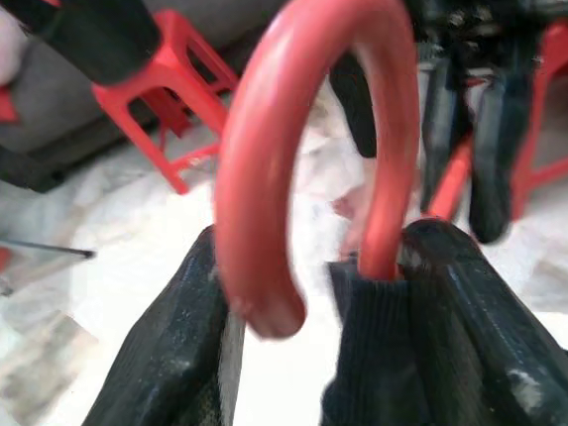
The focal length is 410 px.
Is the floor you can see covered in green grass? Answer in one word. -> No
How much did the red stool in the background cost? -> I can't tell what the stool cost from this photo.
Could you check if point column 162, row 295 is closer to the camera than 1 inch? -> No
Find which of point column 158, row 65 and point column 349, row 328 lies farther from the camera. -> point column 158, row 65
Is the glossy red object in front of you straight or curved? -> It is curved over into a hook shape.
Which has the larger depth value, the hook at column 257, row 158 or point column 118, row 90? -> point column 118, row 90
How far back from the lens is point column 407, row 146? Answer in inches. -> 3.1
